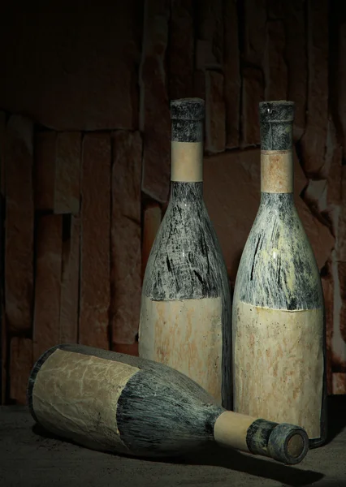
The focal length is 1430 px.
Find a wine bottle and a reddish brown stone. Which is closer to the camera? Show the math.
Wine bottle: pixel (278, 299), depth: about 126.8 cm
Reddish brown stone: pixel (18, 224), depth: about 145.6 cm
Comparison: 126.8 < 145.6
Answer: wine bottle
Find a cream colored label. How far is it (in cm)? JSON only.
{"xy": [278, 365], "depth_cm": 127.2}
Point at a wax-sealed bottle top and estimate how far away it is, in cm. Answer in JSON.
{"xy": [276, 125], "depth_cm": 127.8}
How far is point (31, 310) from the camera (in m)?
1.473
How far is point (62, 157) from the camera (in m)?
1.445
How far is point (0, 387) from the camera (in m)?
1.498
